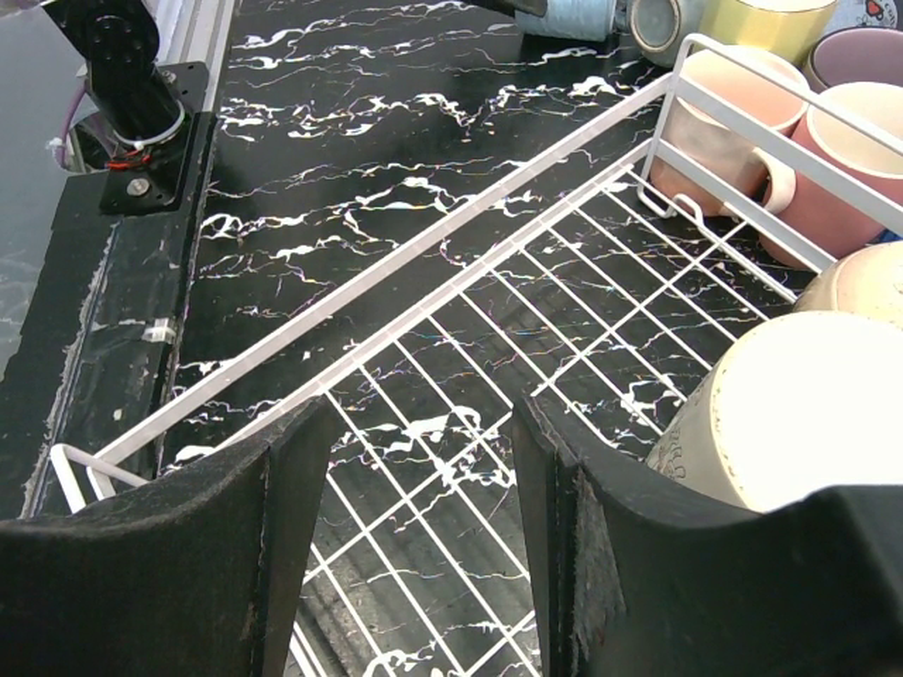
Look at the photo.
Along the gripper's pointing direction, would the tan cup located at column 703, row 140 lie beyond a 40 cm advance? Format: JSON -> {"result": false}
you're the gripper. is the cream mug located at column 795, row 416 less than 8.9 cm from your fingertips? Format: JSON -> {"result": false}
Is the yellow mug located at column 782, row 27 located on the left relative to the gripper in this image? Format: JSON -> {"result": false}
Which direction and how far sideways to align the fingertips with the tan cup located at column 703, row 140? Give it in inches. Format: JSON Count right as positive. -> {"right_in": 7.1}
